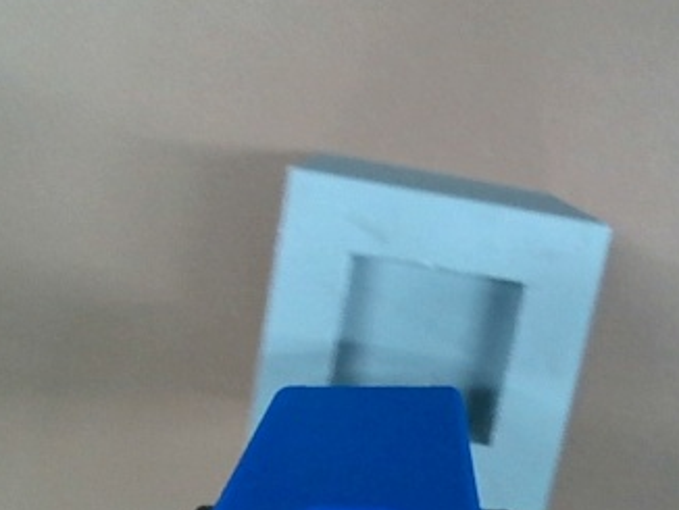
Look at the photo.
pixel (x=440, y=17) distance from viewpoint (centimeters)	28.1
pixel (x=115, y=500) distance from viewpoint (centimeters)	31.9
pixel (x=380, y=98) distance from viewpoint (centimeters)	28.7
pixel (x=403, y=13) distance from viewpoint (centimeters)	28.1
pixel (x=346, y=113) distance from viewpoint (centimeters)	28.8
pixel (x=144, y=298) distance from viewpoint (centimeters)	30.3
